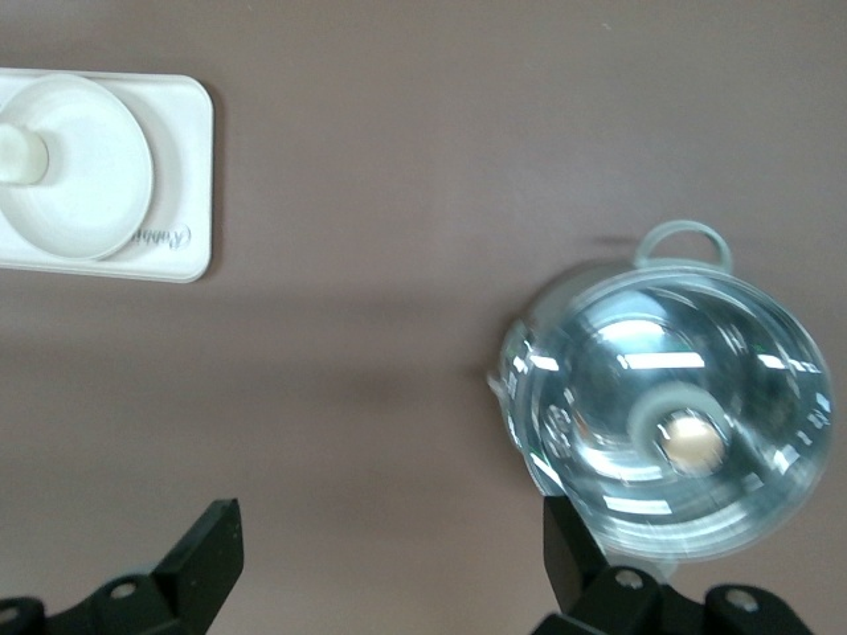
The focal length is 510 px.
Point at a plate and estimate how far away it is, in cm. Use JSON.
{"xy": [84, 211], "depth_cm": 58.4}
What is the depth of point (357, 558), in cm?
60.5
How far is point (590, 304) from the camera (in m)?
0.417
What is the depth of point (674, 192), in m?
0.509
